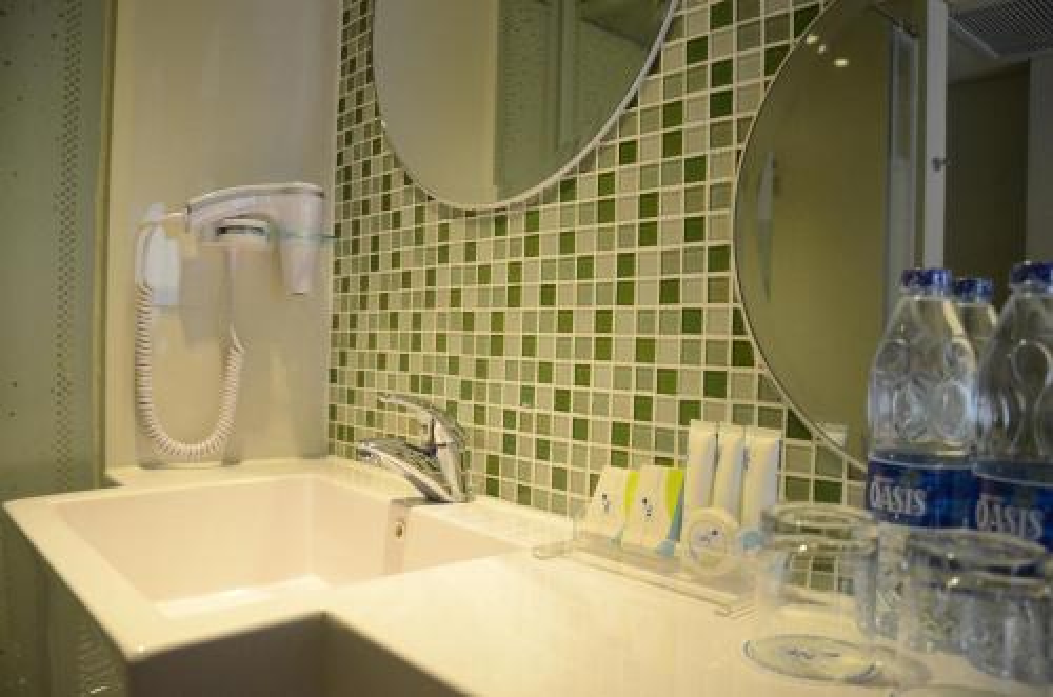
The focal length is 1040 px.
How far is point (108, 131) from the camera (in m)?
1.042
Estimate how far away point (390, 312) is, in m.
1.110
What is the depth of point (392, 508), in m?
0.934
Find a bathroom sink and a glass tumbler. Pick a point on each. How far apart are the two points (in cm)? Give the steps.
Bathroom sink: pixel (253, 540), depth ≈ 103.0 cm
Glass tumbler: pixel (816, 592), depth ≈ 60.8 cm
Offset in the image plane ≈ 44.2 cm
Depth offset = 103.0 − 60.8 = 42.2 cm
Total distance = √(offset in the image plane² + depth offset²) = √(44.2² + 42.2²) = 61.1 cm
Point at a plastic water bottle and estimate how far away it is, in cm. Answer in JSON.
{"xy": [917, 426], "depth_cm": 62.6}
